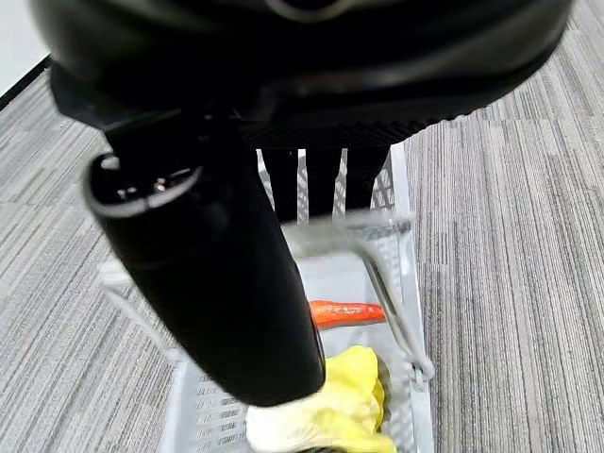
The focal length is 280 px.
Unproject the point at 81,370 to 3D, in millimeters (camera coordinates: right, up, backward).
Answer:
(-532, -329, -689)

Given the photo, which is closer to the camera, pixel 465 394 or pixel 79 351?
pixel 465 394

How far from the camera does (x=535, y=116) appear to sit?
0.803 m

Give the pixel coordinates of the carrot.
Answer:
[347, 312]

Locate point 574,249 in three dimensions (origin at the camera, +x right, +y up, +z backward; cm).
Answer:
(56.7, -3.0, -58.7)

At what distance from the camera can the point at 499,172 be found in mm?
732

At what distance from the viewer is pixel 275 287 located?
0.220 feet

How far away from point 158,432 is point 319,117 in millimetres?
722

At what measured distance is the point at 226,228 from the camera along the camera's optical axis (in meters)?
0.054

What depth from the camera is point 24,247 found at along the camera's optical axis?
1.029 meters

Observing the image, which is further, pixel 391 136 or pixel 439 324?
pixel 439 324

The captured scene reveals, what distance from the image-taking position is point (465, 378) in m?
0.507

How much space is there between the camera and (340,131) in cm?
7.1

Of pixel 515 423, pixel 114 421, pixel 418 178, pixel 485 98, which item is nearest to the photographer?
pixel 485 98

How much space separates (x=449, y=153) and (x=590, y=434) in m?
0.659

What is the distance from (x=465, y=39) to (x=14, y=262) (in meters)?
1.403

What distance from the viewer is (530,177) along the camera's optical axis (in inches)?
27.67

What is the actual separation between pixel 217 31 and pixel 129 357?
2.672 ft
